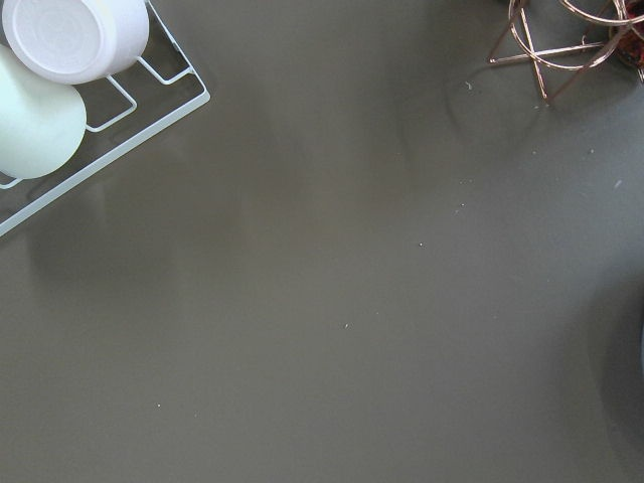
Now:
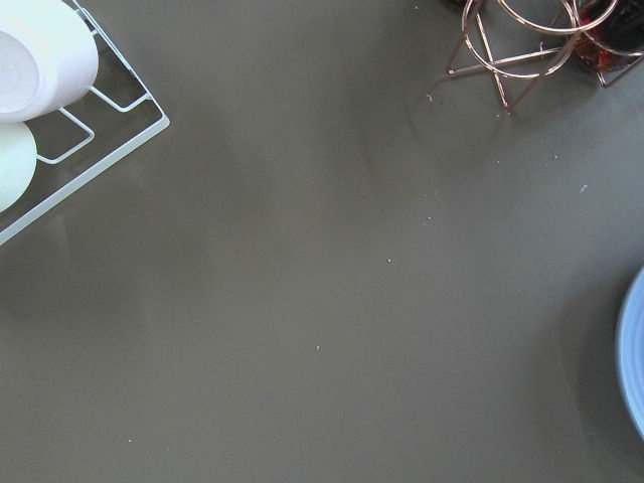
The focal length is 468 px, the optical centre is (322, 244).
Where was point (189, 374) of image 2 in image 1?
[219, 345]
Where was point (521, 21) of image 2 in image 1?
[571, 9]
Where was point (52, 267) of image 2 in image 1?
[90, 233]
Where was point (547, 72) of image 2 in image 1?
[592, 65]
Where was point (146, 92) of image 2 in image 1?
[189, 66]
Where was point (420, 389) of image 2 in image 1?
[445, 373]
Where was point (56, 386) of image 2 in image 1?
[89, 349]
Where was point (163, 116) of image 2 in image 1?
[204, 90]
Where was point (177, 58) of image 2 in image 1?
[221, 34]
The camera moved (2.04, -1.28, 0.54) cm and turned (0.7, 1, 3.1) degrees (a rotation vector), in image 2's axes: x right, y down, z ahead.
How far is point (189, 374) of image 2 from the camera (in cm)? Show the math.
Match in image 1: (219, 345)
Lens distortion: small
Without the rotation = (219, 345) rotated by (-0.7, -1, -3.1) degrees = (216, 357)
Parallax in x = 216 - 189 = 27 px
Pixels from centre = 216 - 322 = -106 px
Depth = (focal length × move right - pixels from centre × move ahead) / parallax = (468 × 2.04 - (-106) × 0.54) / 27 = (954.72 - (-57.24)) / 27 = 1011.96 / 27 = 37.5 cm
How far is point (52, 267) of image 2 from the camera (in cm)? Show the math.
Match in image 1: (90, 233)
Lens distortion: small
Without the rotation = (90, 233) rotated by (-0.7, -1, -3.1) degrees = (80, 252)
Parallax in x = 80 - 52 = 28 px
Pixels from centre = 80 - 322 = -242 px
Depth = (focal length × move right - pixels from centre × move ahead) / parallax = (468 × 2.04 - (-242) × 0.54) / 28 = (954.72 - (-130.68)) / 28 = 1085.4 / 28 = 38.8 cm
